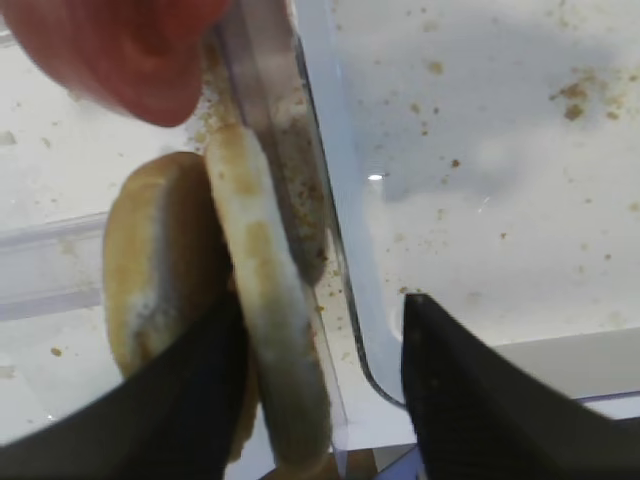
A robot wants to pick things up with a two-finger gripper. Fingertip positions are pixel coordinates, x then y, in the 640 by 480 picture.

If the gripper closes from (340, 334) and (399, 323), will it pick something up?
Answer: Yes

